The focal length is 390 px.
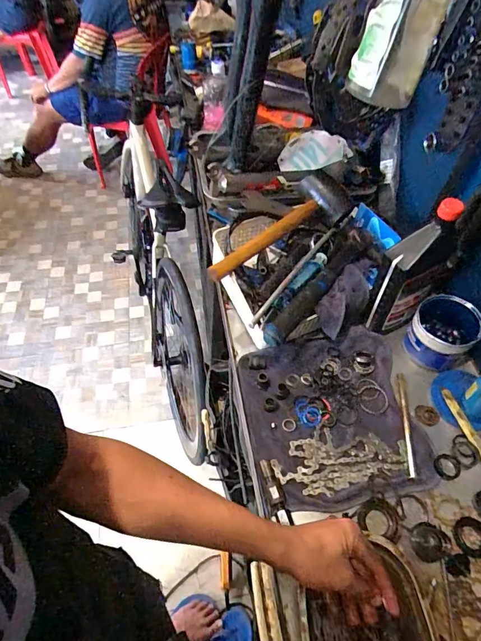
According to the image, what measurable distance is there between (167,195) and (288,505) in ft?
2.489

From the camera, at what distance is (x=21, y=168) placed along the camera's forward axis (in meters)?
2.357

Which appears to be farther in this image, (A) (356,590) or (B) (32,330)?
(B) (32,330)

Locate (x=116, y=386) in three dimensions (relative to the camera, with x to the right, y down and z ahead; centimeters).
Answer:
(-51.8, 27.6, 161.3)

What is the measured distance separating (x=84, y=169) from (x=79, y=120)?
0.488m

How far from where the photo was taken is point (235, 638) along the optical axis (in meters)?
1.114

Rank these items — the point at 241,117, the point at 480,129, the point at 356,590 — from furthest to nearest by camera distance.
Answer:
the point at 241,117 → the point at 480,129 → the point at 356,590

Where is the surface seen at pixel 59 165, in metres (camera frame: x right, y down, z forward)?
(-1.115, -0.953, 2.367)

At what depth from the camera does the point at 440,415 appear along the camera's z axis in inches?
24.55

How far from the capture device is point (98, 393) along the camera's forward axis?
5.183 feet

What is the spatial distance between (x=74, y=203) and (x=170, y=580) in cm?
197.0

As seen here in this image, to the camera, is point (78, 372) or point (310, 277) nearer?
point (310, 277)

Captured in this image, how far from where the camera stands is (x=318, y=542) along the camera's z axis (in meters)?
0.420

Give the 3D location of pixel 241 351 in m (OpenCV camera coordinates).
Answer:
(0.003, 0.057, 0.705)

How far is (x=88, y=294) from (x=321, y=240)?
4.689ft

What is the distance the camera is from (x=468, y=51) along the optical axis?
22.46 inches

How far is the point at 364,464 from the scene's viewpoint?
0.574m

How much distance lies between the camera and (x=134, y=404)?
157.5 centimetres

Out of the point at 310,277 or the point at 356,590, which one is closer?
the point at 356,590

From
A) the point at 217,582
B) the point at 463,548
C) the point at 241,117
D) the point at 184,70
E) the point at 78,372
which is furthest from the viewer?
the point at 78,372

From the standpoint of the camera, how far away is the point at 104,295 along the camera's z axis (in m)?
1.871

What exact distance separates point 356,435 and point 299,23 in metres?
1.295

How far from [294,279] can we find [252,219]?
0.182 meters
